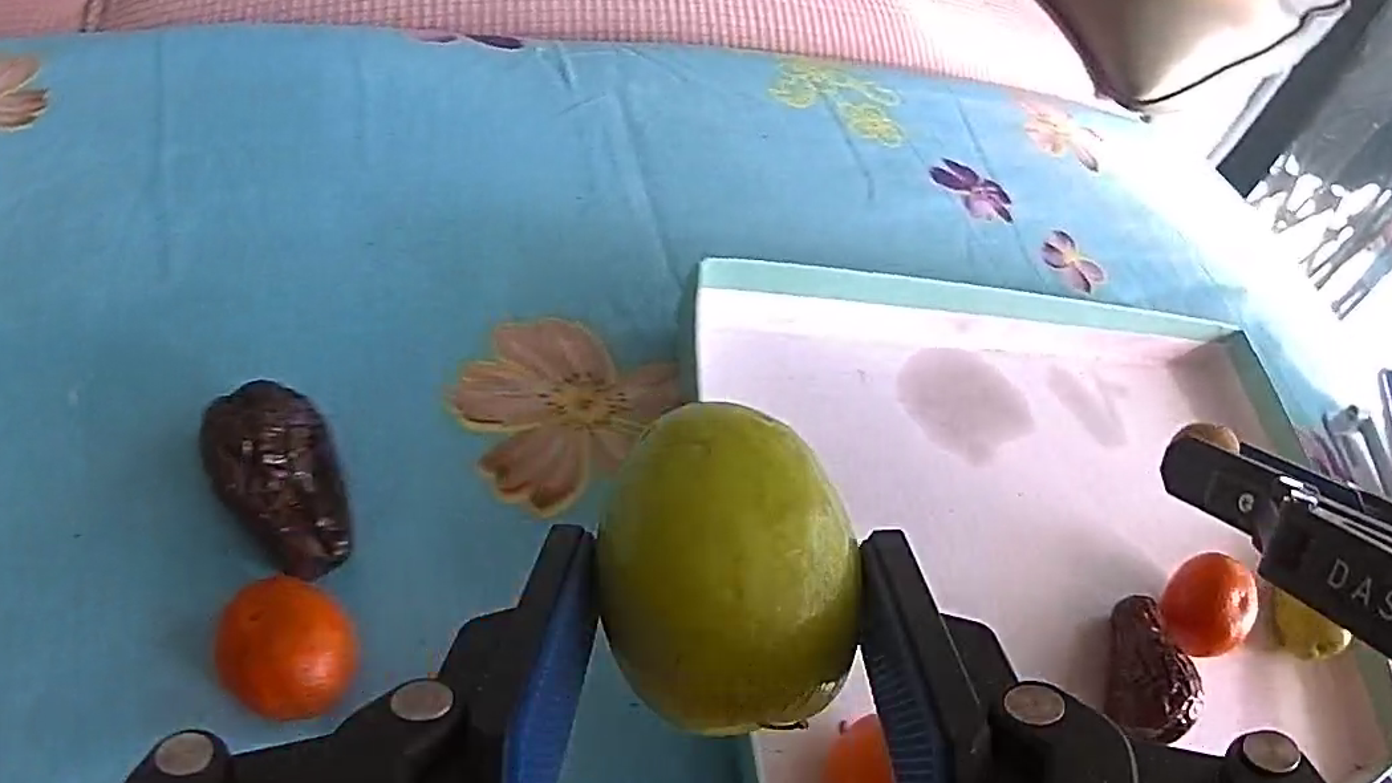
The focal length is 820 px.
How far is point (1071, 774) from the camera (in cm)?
6.2
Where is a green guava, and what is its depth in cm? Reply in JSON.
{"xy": [727, 587], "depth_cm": 10.2}
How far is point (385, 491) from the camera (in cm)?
21.5
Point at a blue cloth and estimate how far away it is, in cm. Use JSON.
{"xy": [41, 301], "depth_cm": 20.5}
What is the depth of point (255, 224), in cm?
25.5
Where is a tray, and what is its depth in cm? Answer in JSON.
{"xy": [965, 303], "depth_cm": 30.5}
